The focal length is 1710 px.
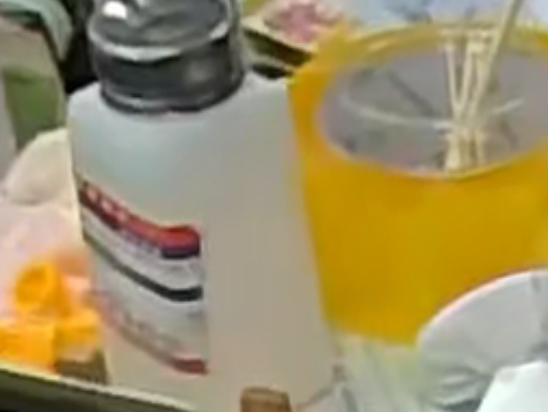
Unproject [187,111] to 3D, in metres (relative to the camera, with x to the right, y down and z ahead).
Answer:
(-0.022, -0.024, 0.444)

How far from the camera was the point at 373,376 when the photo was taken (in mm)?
508

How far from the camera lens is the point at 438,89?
587 mm

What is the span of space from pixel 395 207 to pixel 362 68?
6.2 cm

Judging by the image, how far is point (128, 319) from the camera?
1.565 feet

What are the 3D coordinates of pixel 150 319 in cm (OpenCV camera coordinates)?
(-3.4, 3.1, 46.9)

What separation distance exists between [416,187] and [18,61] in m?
0.151

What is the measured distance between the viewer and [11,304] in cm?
54.2

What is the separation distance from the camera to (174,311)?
1.517 ft

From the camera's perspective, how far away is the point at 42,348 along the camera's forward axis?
525 millimetres

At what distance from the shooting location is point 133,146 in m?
0.456

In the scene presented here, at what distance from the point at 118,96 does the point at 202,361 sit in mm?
78

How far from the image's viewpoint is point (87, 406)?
348 millimetres

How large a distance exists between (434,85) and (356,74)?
0.042m

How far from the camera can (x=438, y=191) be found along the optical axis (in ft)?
1.664

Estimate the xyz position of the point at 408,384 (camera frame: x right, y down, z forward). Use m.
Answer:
(0.040, 0.053, 0.502)
